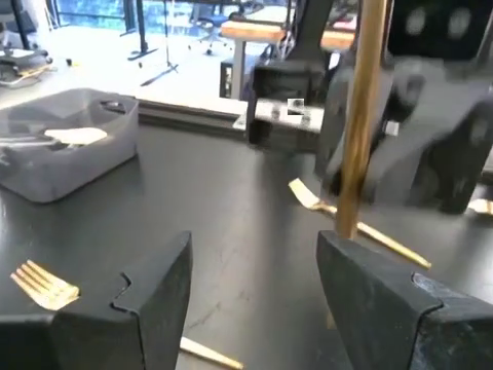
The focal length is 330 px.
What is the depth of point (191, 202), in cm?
42.4
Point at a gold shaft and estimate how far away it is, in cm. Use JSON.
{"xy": [355, 138], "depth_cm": 11.1}
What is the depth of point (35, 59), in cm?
350.4
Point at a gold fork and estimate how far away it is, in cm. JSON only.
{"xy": [49, 291], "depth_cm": 30.2}
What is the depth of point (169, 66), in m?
3.83
